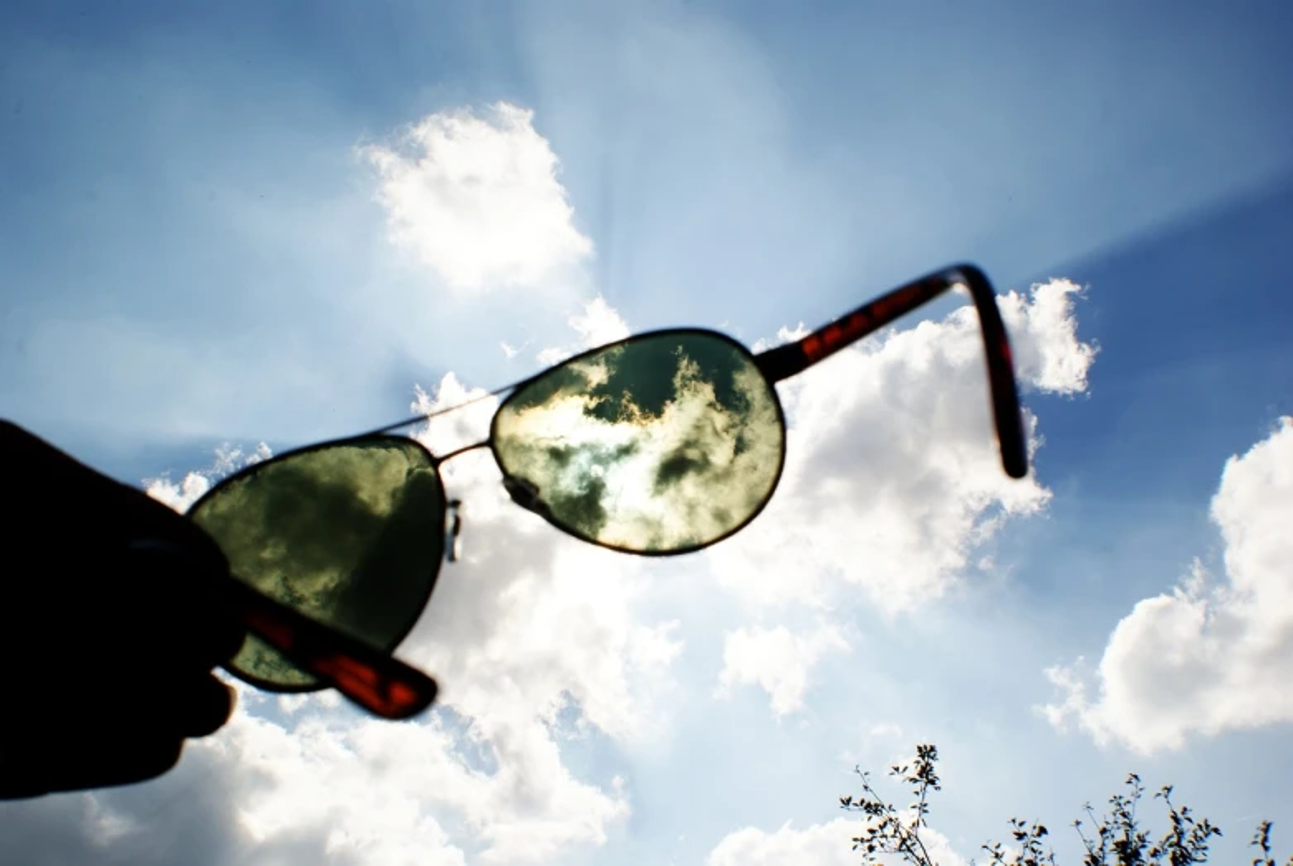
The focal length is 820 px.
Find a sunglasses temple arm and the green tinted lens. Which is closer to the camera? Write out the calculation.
Sunglasses temple arm: at (898, 308), depth ~ 15.4 cm
Green tinted lens: at (646, 441), depth ~ 17.7 cm
Depths: 15.4 < 17.7
Answer: sunglasses temple arm
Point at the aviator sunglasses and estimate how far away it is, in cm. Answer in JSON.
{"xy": [558, 464], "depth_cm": 17.8}
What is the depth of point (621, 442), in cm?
17.8
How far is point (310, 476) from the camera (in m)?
0.161
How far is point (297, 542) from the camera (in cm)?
15.8
